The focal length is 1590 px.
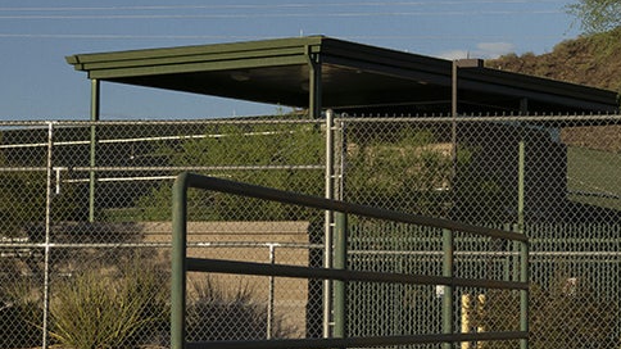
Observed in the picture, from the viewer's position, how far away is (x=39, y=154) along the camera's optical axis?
2995 centimetres

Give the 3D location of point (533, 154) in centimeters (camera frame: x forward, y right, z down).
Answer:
(2744, 386, -35)

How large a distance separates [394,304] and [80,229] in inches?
239

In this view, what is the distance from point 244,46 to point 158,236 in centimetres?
678

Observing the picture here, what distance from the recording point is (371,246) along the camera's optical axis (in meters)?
20.0

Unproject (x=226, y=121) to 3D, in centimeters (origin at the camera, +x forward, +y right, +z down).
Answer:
(1762, -91, -58)

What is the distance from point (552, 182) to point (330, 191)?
45.9ft

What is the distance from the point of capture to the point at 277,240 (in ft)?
69.1

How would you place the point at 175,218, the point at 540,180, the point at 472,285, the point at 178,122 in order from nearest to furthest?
the point at 175,218, the point at 472,285, the point at 178,122, the point at 540,180

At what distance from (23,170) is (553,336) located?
241 inches

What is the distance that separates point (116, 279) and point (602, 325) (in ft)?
23.8

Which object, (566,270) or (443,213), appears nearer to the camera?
(566,270)

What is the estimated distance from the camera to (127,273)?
21.2 metres

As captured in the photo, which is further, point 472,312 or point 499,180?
point 499,180

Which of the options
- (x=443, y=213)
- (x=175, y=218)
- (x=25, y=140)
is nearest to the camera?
(x=175, y=218)

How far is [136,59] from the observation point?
104ft

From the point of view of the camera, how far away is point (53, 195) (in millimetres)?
24315

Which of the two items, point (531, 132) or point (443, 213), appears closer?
point (443, 213)

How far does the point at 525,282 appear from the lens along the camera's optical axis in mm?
11641

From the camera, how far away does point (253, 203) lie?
2461 centimetres

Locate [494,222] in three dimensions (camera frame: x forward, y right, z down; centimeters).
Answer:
(2327, 270, 71)

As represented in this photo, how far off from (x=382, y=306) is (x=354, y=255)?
1.04m

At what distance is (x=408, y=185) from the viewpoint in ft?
77.8
